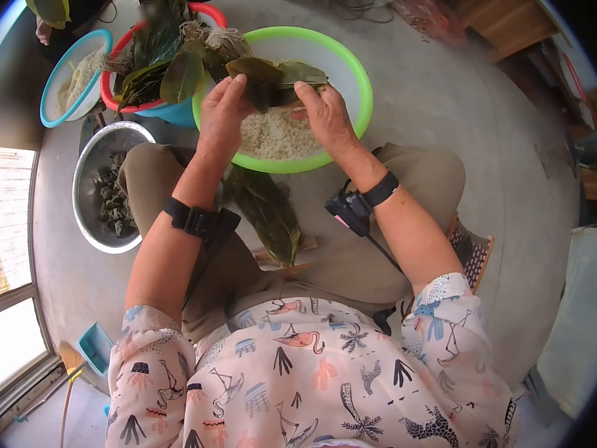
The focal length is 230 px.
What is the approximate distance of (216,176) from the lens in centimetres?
27.9

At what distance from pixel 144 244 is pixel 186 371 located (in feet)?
0.551

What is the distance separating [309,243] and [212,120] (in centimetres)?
58.1

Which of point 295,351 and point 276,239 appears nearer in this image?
point 295,351

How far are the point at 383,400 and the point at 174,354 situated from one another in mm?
231

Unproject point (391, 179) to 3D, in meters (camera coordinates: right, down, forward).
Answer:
(0.118, -0.056, 0.271)

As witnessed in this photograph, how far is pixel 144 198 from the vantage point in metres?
0.277

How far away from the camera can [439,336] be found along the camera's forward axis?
0.208 meters

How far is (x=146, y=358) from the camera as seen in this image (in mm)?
167

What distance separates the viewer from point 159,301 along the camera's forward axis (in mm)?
236

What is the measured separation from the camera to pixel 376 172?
266 mm

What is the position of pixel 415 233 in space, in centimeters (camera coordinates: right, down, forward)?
(14.9, 1.2, 26.6)

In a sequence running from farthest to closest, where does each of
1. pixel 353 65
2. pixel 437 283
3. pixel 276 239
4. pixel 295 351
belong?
1. pixel 276 239
2. pixel 353 65
3. pixel 437 283
4. pixel 295 351

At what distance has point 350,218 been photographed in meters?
0.303

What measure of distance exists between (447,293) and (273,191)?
62.5 cm

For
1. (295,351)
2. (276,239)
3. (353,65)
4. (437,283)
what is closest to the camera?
(295,351)

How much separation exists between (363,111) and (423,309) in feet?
1.227

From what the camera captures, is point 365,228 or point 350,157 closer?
point 350,157

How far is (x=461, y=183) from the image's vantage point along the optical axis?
0.972ft

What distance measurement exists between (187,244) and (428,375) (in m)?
0.326

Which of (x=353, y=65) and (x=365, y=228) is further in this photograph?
(x=353, y=65)

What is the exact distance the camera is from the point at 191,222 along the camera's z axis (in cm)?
26.3

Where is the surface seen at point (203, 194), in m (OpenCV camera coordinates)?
(-0.120, -0.038, 0.273)
